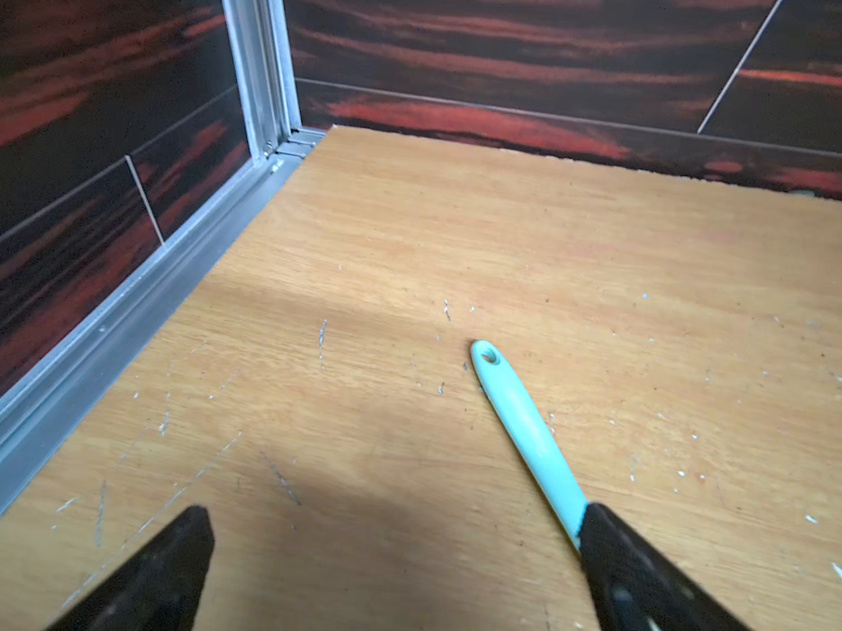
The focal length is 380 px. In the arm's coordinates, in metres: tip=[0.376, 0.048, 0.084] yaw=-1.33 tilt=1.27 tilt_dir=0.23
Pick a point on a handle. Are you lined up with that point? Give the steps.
Handle: at (507, 394)
Where the gripper would land if it went straight down: (377, 597)
Error right in the picture ≈ 0.068 m
Error up in the picture ≈ 0.082 m
Picture right, in the arm's axes = (cos(yaw), sin(yaw)) = (cos(-1.33), sin(-1.33)) = (0.238, -0.971)
Picture up, in the arm's axes = (-sin(yaw), cos(yaw)) = (0.971, 0.238)
Move = error right × picture right + error up × picture up = 0.068 × (0.238, -0.971) + 0.082 × (0.971, 0.238) = (0.096, -0.047) m
Target = tip + move = (0.376, 0.048) + (0.096, -0.047) = (0.472, 0.001) m
Length of the move = √(0.096² + (-0.047)²) = 0.107 m
Lined up (within 0.02 m)? 0.107 ≥ 0.02, so no
